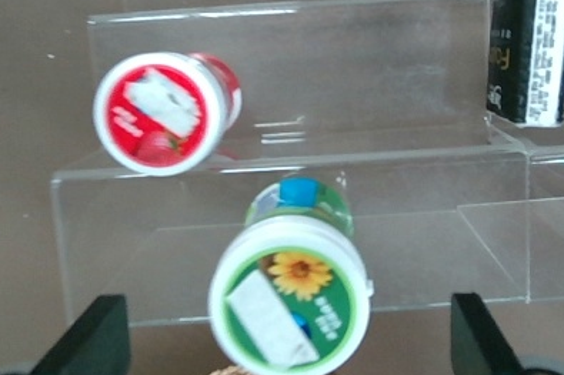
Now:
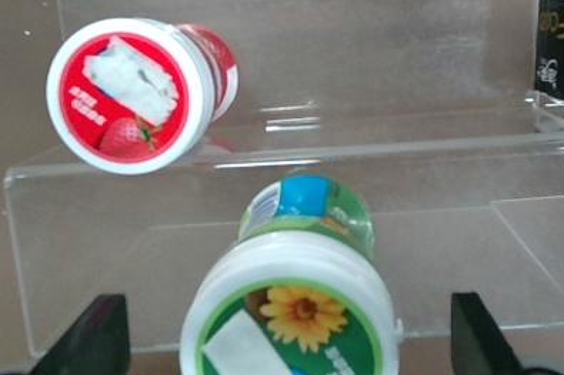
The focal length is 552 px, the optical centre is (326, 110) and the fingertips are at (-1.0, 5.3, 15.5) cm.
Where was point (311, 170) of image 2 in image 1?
[302, 174]
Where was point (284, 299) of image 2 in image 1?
[286, 262]
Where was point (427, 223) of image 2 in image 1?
[396, 217]
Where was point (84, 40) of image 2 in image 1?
[126, 70]
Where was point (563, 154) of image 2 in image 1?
[503, 162]
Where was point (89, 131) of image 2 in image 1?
[128, 142]
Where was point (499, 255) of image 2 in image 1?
[453, 243]
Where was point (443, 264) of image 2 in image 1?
[409, 250]
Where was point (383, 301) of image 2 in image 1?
[357, 265]
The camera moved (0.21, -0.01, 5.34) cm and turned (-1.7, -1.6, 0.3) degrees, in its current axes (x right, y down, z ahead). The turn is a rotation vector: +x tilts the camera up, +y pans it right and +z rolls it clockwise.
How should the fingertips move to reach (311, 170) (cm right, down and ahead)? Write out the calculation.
Match in image 1: (302, 174)
Lens distortion: small, but the point shifts too little to triangulate reliably
Depth ≈ 21.6 cm
Right of the camera = (x - centre x) * depth / focal length = (311 - 326) * 21.6 / 552 = -0.6 cm
Down from the camera = (y - centre y) * depth / focal length = (170 - 110) * 21.6 / 552 = 2.3 cm
From the fingertips = (right, down, depth) - fingertips = (-0.6, 2.3, 21.6) - (-1.0, 5.3, 15.5) = (0.4, -3.0, 6.1) cm
Would the fingertips close on that exact spot? no
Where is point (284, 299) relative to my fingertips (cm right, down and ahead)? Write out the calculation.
Match in image 1: (286, 262)
Lens distortion: small
Corrected for the turn = (286, 262) rotated by (1.7, 1.6, -0.3) degrees = (302, 244)
Parallax in y = 244 - 299 = -55 px
Pixels from centre = 244 - 110 = 134 px
Depth = (focal length * move down - pixels from centre * move ahead) / parallax = (552 * (-0.01) - 134 * 5.34) / (-55) = (-5.52 - 715.56) / (-55) = -721.08 / (-55) = 13.1 cm
Right of the camera = (x - centre x) * depth / focal length = (284 - 326) * 13.1 / 552 = -1.0 cm
Down from the camera = (y - centre y) * depth / focal length = (299 - 110) * 13.1 / 552 = 4.5 cm
From the fingertips = (right, down, depth) - fingertips = (-1.0, 4.5, 13.1) - (-1.0, 5.3, 15.5) = (0.0, -0.8, -2.4) cm
Would the fingertips close on that exact spot? maybe
